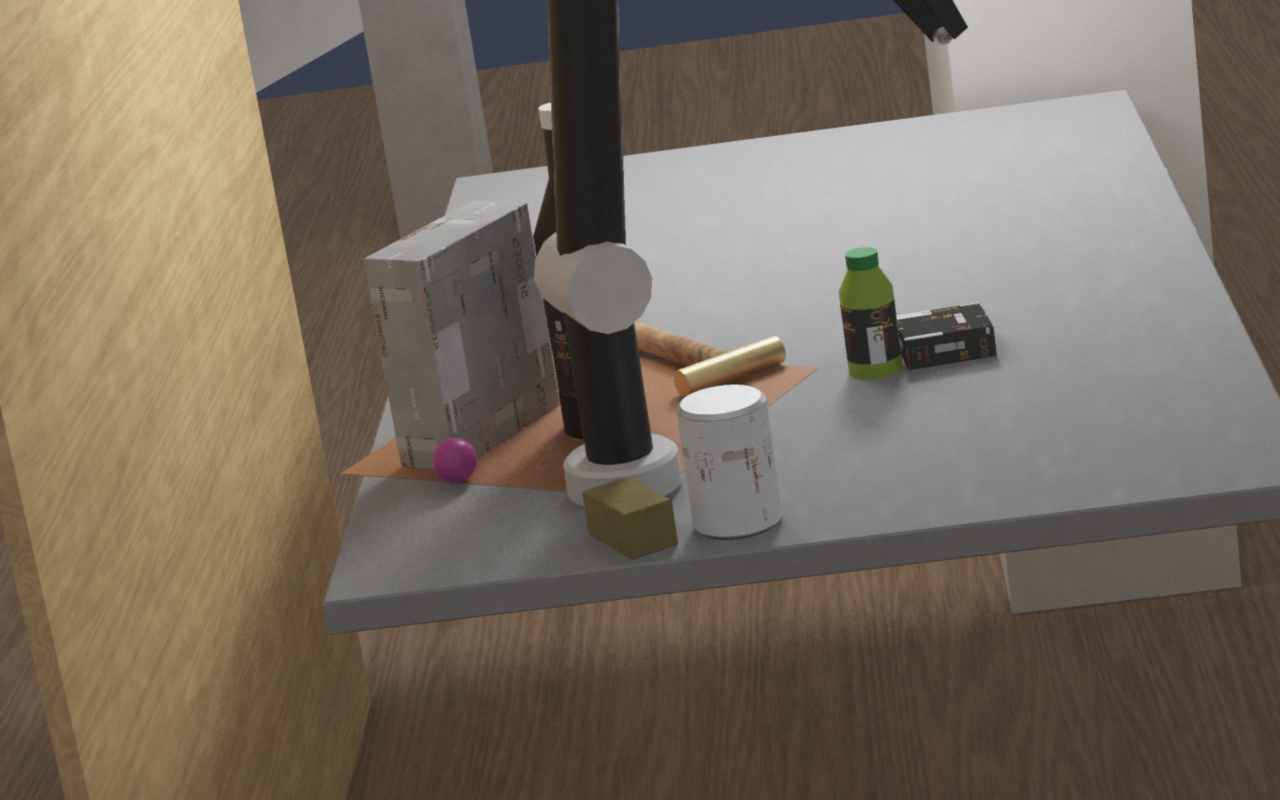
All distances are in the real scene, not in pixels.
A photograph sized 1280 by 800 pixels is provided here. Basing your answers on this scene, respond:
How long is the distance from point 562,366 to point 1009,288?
19.84 inches

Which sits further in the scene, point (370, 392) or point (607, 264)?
point (370, 392)

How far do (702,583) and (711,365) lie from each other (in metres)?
0.40

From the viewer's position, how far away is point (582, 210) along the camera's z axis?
255.1 centimetres

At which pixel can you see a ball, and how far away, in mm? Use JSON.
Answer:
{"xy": [454, 460], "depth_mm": 2713}

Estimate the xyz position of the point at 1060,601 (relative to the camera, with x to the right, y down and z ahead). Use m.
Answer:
(0.534, 0.256, 3.934)

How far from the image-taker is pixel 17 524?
2.49 meters

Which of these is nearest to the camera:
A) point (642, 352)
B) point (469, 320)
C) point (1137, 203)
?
point (469, 320)

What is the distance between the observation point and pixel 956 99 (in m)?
3.72

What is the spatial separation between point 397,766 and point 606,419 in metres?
1.28

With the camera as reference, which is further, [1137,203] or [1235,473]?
[1137,203]

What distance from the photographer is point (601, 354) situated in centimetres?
259.0

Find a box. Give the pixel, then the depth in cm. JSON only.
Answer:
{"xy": [462, 330], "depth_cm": 275.8}

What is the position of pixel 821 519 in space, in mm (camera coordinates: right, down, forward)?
(149, 98, 2535)

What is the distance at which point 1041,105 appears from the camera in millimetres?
3658

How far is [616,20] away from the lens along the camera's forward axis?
2527 millimetres

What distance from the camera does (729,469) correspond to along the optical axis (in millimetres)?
2496

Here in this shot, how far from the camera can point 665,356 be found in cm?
295.8

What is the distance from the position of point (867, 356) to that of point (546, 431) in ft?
0.99
